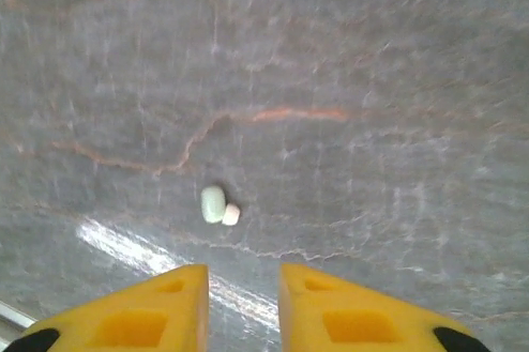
- end effector tip to the loose earbud at pixel (214, 203) distance: 6.1 inches
